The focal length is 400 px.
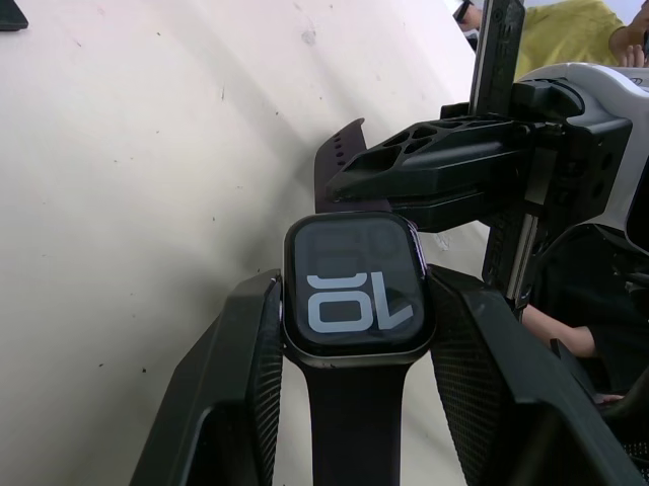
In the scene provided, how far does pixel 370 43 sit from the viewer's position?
0.35 m

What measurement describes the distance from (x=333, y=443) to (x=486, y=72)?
13.2 centimetres

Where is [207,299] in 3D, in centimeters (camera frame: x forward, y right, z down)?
(14.6, -4.3, 2.1)

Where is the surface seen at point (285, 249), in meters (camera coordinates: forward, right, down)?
(0.099, -0.010, 0.002)

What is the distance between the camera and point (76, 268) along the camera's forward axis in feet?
0.39

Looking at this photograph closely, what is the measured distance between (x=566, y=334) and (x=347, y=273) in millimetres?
1003

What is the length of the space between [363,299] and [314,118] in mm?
179

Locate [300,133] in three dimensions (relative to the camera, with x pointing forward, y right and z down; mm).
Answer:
(228, -14, -63)

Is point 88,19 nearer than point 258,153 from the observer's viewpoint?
Yes

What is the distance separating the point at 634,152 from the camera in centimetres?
13.4

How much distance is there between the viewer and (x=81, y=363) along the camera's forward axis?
11.1 cm

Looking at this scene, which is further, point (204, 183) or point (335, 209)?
point (204, 183)

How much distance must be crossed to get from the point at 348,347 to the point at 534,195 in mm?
101

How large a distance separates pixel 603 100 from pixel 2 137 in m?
0.20

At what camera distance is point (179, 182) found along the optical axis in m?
0.16

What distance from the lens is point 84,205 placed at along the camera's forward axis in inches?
5.03

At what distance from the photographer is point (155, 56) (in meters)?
0.17

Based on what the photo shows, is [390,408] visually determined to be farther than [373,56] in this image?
No

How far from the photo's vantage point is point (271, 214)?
18.7 centimetres

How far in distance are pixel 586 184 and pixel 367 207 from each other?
0.258ft

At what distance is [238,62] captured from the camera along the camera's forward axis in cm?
21.0

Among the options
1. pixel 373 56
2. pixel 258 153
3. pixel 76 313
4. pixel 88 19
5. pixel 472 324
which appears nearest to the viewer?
pixel 472 324

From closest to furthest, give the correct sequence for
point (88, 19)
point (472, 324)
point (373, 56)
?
point (472, 324)
point (88, 19)
point (373, 56)
